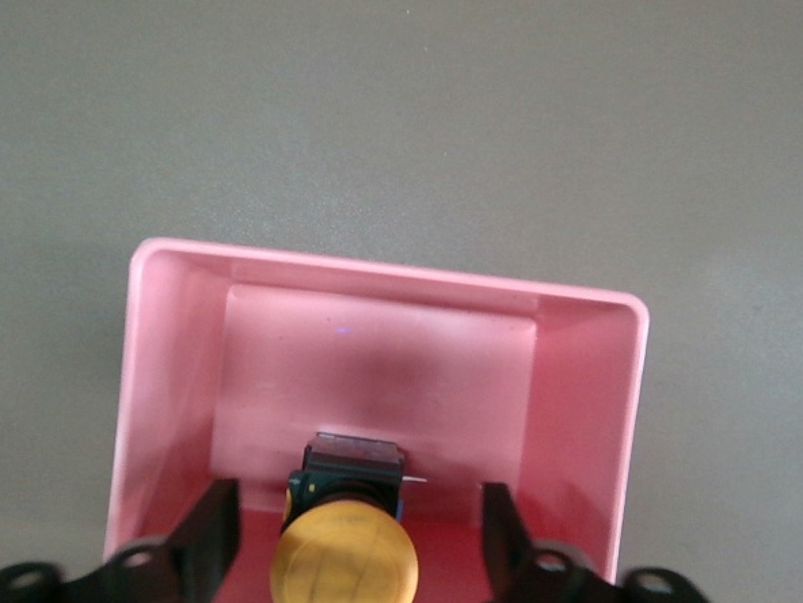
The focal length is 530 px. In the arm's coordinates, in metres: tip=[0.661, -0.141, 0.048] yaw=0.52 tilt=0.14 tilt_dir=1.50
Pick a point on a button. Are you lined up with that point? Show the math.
Button: pixel (345, 573)
Going straight down, the gripper lands at: (364, 504)
Offset right in the picture ≈ -0.005 m
Offset up in the picture ≈ -0.006 m
Picture right, in the arm's axes = (cos(yaw), sin(yaw)) = (cos(0.52), sin(0.52)) = (0.868, 0.497)
Picture up, in the arm's axes = (-sin(yaw), cos(yaw)) = (-0.497, 0.868)
Move = offset right · picture right + offset up · picture up = -0.005 · (0.868, 0.497) + (-0.006) · (-0.497, 0.868) = (-0.001, -0.008) m
New position = tip + move = (0.661, -0.141) + (-0.001, -0.008) = (0.660, -0.149) m
Length of the move = √((-0.001)² + (-0.008)²) = 0.008 m
Lined up (within 0.02 m)? 0.008 < 0.02, so yes
